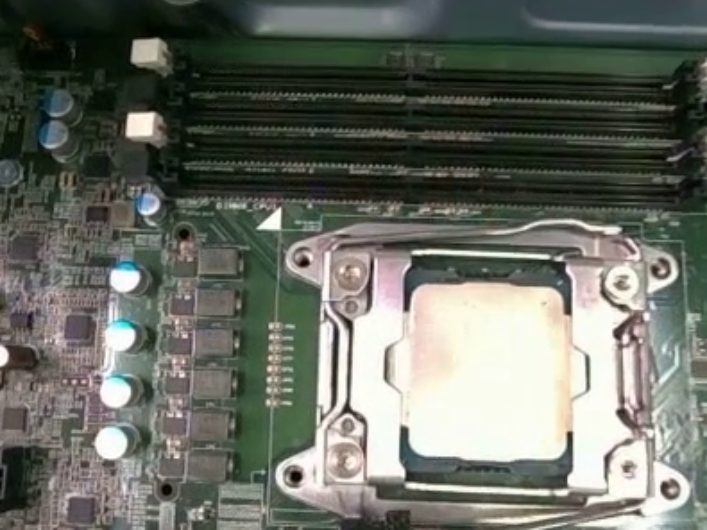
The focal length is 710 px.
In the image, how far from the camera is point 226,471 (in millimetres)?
174

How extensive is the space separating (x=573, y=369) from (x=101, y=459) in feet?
0.40

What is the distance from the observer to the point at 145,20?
19.3cm

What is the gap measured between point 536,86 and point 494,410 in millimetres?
87

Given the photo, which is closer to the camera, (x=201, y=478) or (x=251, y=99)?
(x=201, y=478)

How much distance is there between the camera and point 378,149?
0.625 feet

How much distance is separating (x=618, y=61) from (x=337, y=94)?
0.08 meters

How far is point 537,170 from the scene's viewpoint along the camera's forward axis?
0.632 feet

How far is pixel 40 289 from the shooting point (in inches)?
7.28

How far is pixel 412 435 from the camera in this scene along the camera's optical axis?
6.79 inches

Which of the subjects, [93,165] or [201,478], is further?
[93,165]

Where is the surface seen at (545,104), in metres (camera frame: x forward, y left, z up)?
(0.195, -0.052, 0.044)

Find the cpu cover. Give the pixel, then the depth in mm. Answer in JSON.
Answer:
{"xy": [374, 355], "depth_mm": 177}

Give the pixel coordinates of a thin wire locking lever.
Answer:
(482,233)

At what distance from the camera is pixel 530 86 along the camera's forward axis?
0.19 meters

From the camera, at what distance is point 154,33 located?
0.653ft

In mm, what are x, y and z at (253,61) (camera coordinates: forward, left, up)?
(197, 28, 56)

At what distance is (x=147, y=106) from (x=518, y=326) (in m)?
0.11
